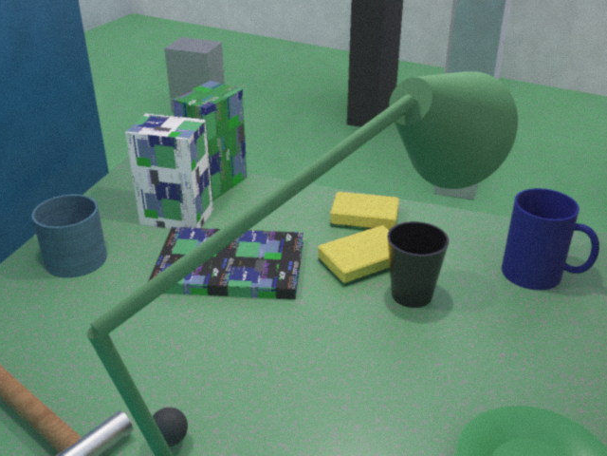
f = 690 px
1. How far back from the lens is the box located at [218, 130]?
About 107.6cm
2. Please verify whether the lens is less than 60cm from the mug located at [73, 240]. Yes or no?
No
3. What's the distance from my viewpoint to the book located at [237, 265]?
About 94.4cm
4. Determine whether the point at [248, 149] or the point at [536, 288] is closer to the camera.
The point at [536, 288]
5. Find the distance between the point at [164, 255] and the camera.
About 96.4cm
